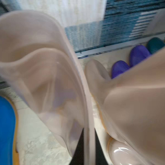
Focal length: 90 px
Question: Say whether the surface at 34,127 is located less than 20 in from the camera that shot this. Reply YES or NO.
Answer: YES

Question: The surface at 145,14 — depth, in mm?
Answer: 307 mm

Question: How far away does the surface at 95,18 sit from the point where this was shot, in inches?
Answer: 11.0 in

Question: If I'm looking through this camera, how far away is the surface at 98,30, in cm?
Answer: 32.1 cm

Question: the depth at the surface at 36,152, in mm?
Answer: 285 mm

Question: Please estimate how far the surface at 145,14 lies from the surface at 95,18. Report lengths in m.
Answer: 0.190 m

